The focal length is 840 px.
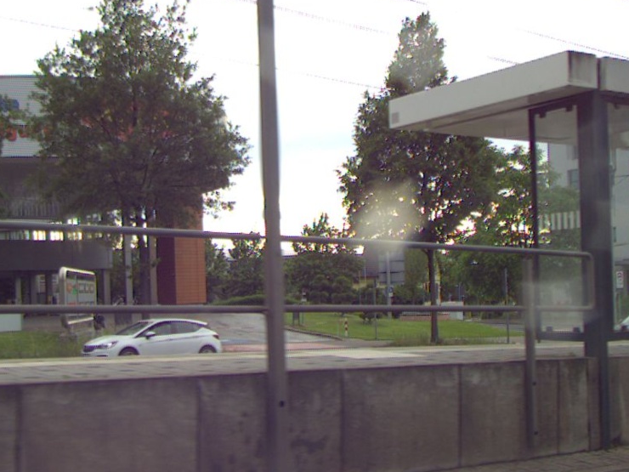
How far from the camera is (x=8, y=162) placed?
5564 centimetres

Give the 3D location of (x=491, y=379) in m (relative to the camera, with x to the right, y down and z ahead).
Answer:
(1.44, 1.15, 7.06)

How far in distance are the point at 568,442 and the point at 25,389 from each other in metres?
4.97

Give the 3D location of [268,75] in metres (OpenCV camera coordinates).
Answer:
(-0.33, -1.04, 5.74)

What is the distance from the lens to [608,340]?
32.1ft

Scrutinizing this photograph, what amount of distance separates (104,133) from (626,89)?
2082 cm

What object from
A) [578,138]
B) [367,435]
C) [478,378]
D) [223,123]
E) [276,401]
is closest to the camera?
[276,401]

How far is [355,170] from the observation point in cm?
3581

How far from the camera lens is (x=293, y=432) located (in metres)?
5.82

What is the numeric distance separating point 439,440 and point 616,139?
6677mm

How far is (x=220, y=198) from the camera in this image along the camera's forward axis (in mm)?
28805

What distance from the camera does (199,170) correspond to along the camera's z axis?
27411 millimetres

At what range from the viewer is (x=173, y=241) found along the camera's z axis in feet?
241

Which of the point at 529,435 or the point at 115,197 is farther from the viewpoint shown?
the point at 115,197

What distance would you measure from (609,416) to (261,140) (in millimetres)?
4399

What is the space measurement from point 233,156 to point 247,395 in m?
25.4

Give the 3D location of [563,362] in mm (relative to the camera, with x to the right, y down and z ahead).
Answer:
(2166, 1082, 7619)

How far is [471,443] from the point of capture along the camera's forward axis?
690 cm

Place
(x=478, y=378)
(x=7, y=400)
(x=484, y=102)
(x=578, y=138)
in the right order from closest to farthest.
(x=7, y=400)
(x=478, y=378)
(x=578, y=138)
(x=484, y=102)

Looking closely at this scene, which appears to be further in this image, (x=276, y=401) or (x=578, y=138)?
(x=578, y=138)

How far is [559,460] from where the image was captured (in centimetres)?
693

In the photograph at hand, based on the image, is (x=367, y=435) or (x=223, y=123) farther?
(x=223, y=123)

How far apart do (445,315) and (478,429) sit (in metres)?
44.4
